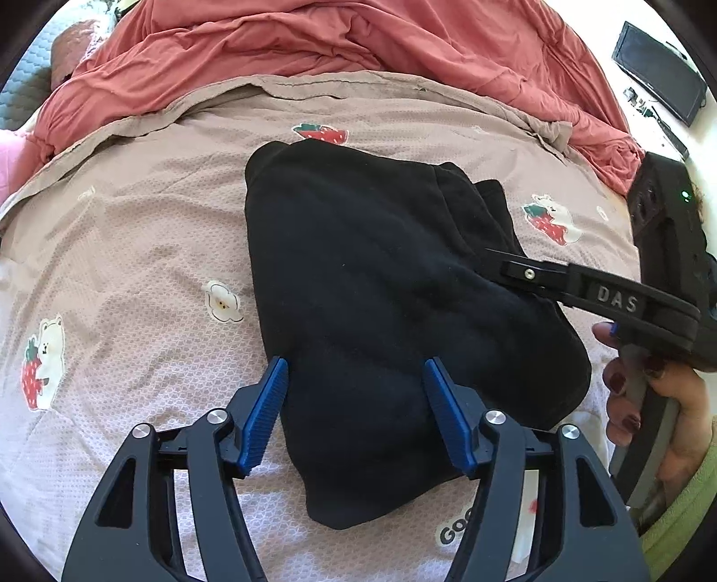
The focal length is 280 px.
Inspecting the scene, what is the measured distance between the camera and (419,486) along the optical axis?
10.4 centimetres

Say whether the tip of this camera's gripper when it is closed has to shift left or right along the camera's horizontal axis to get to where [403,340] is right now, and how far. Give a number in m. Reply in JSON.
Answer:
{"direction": "right", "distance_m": 0.023}

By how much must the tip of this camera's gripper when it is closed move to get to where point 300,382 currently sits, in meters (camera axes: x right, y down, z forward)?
(-0.025, 0.005, -0.010)

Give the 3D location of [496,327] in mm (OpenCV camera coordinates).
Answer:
(75, 17, 133)

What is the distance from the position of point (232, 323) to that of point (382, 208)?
0.120 m

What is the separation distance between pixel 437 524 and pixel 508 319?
130 mm

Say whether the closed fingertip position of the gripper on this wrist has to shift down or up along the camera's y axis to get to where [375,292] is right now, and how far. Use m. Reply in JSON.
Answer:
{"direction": "up", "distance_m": 0.036}

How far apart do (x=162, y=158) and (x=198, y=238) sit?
159 mm

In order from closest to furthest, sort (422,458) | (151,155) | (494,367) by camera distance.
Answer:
(422,458) → (494,367) → (151,155)

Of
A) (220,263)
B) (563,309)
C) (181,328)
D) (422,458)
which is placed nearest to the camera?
(422,458)

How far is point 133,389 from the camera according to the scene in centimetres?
13.1

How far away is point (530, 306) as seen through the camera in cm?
13.5

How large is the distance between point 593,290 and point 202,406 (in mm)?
217

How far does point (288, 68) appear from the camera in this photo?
0.343 meters

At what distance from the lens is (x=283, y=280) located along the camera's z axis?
0.457ft

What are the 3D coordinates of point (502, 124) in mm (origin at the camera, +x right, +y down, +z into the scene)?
(271, -316, 384)

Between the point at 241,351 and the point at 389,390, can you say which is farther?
the point at 241,351

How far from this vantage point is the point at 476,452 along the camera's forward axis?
6.3 cm

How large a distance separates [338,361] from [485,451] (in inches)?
2.99

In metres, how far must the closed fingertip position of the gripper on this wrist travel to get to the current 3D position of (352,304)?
0.030

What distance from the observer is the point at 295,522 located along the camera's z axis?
110 millimetres

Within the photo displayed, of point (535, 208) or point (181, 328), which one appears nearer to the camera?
point (181, 328)

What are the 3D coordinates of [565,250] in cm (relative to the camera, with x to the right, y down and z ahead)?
(24.5, -5.2, 25.1)

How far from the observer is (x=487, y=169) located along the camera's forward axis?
0.303 metres

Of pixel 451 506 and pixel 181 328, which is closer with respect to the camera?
pixel 451 506

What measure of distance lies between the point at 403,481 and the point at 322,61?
1.885ft

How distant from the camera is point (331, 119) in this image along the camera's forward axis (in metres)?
0.305
